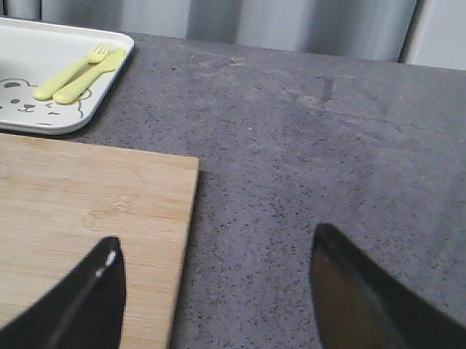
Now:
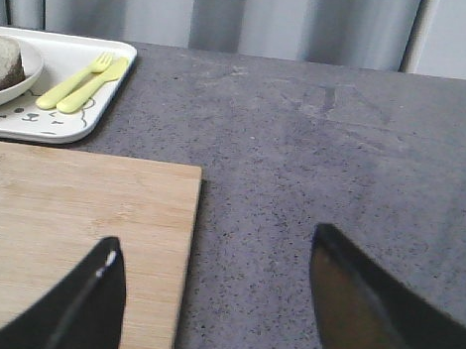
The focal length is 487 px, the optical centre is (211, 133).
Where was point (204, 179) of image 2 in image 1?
[201, 170]
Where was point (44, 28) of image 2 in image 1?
[40, 18]
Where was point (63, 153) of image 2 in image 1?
[60, 144]
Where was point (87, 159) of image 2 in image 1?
[84, 150]
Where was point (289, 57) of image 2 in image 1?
[287, 47]
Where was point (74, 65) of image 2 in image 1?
[71, 56]
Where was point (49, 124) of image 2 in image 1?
[45, 115]
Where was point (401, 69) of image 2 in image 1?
[400, 60]
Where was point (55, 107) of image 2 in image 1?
[51, 98]
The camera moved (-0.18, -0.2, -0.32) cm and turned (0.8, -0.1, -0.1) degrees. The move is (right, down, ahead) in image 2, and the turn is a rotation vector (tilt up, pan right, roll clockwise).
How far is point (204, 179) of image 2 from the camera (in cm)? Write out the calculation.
Match in image 1: (201, 170)
Lens distortion: small
Without the rotation = (201, 170) rotated by (-0.8, 0.1, 0.1) degrees = (202, 177)
Shift in x = 202 - 204 = -2 px, too small to triangulate
Depth by eye ≈ 44.9 cm
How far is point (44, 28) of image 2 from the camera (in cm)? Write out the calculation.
Match in image 1: (40, 18)
Lens distortion: small
Without the rotation = (40, 18) rotated by (-0.8, 0.1, 0.1) degrees = (42, 25)
Shift in y = 25 - 28 = -3 px, too small to triangulate
Depth by eye ≈ 76.8 cm
